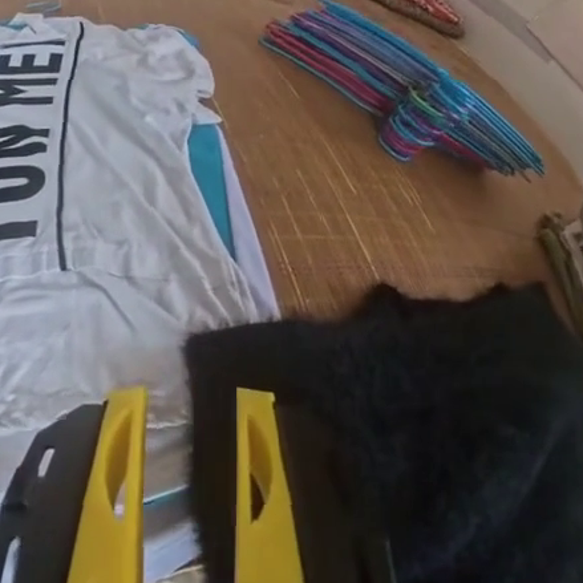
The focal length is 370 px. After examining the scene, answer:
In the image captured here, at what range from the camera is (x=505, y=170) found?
642 mm

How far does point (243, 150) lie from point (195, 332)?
0.766ft

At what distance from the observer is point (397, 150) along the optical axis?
536 millimetres

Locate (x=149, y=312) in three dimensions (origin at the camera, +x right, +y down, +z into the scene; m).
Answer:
(-0.098, 0.012, 0.250)

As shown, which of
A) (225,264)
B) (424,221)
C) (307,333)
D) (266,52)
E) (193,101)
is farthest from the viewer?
(266,52)

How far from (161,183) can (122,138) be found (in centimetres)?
7.5

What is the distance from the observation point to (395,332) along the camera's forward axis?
0.949 feet

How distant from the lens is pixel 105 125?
0.343m

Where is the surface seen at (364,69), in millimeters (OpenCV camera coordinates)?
(129, -354, 566)

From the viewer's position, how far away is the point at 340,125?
0.529 meters

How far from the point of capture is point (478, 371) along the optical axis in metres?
0.304

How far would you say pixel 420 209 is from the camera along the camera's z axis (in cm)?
49.3

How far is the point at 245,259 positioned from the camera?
31.4cm

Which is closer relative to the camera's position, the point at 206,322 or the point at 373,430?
the point at 373,430

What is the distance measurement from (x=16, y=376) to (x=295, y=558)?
0.211 m

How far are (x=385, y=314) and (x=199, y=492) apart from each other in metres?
0.208

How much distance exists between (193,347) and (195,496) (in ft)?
0.303

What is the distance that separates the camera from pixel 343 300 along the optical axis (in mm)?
340

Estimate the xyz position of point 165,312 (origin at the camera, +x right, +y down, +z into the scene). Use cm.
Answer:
(-8.8, 1.3, 25.5)

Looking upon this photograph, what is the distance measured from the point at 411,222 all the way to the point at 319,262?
0.570ft

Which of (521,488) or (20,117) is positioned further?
(20,117)

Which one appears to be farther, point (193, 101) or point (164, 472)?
point (193, 101)

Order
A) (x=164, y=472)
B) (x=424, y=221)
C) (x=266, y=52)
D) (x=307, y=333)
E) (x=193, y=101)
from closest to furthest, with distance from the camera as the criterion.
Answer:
1. (x=164, y=472)
2. (x=307, y=333)
3. (x=193, y=101)
4. (x=424, y=221)
5. (x=266, y=52)
